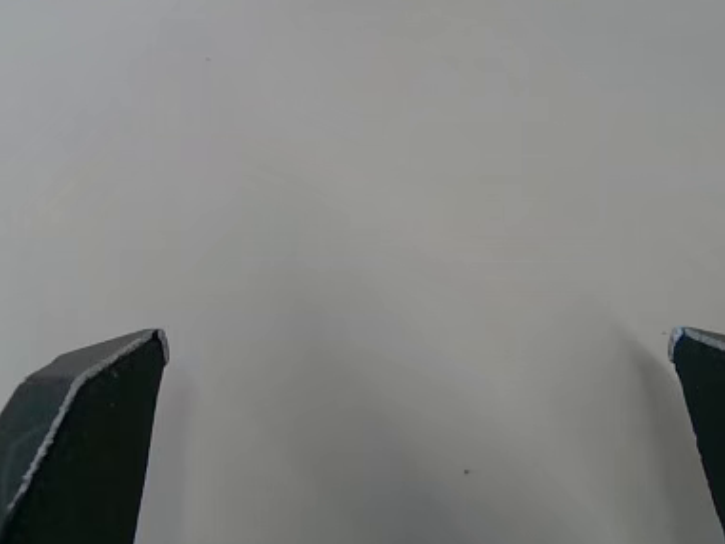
which one is more distant pixel column 512, row 463 or pixel column 109, row 516
Tell me briefly.
Pixel column 512, row 463, by depth.
which one is more distant pixel column 531, row 316 or pixel column 75, row 362
Tell me briefly.
Pixel column 531, row 316, by depth.
which one is more distant pixel column 547, row 352 or pixel column 23, row 543
Tell me briefly.
Pixel column 547, row 352, by depth.
How far into the scene is pixel column 419, row 402, counting from the camera? Tell me briefly.
Somewhere near 12.0cm.
Taking depth into account, what's the distance between pixel column 23, row 543 and pixel column 419, row 402? Tell me briefly.
Roughly 7.1cm.
Measure the straight-line distance from pixel column 109, row 516 to pixel column 531, row 316. Tell me briefly.
7.5cm
Distance between pixel column 547, row 352 and pixel column 512, row 463 please
Tell me briefly.
Close to 1.9cm.
